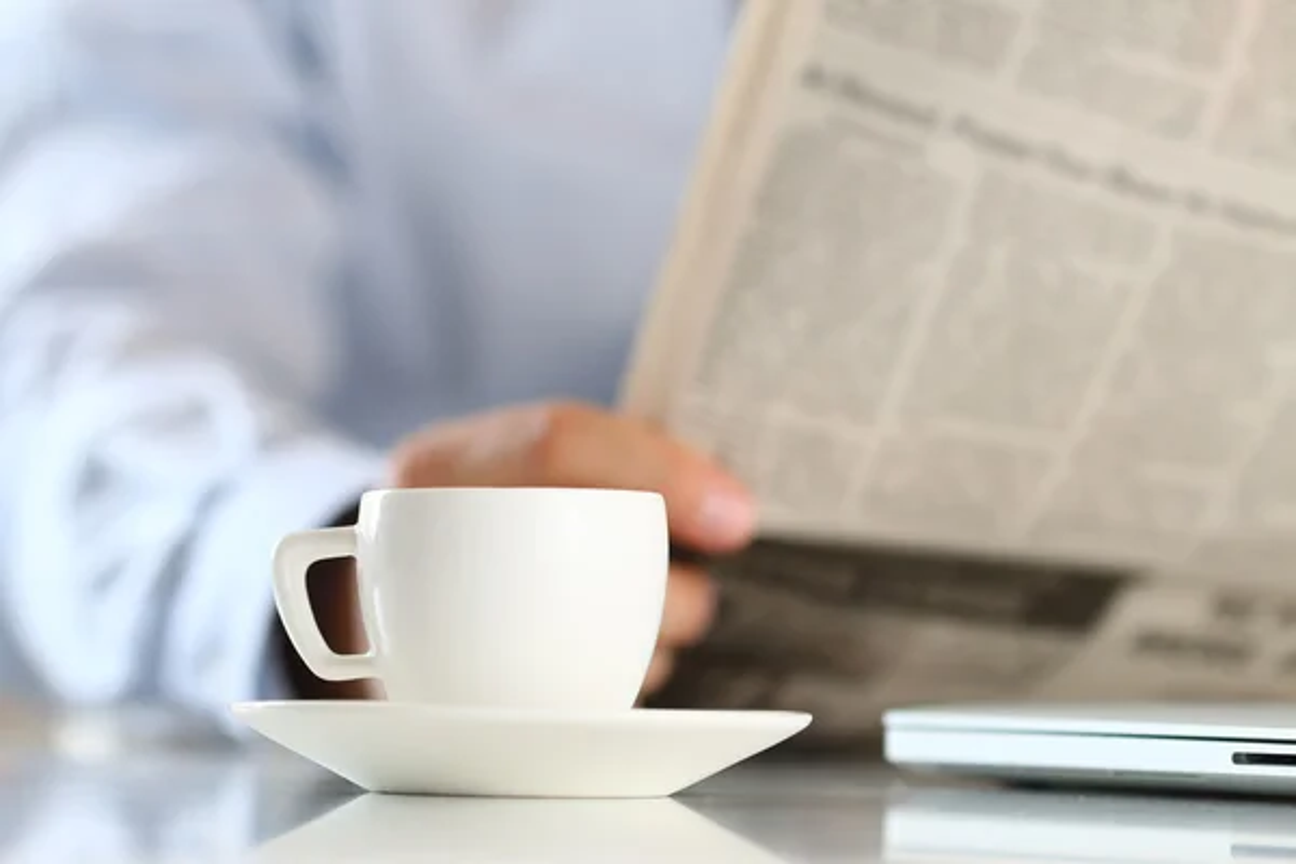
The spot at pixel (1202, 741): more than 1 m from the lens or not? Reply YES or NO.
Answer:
NO
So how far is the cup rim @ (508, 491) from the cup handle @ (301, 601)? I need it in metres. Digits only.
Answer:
0.08
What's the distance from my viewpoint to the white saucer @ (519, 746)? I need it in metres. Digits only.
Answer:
0.61
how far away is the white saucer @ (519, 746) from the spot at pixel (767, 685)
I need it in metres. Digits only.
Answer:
0.43
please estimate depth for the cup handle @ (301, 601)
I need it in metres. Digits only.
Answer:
0.69
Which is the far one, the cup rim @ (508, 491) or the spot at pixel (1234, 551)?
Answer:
spot at pixel (1234, 551)
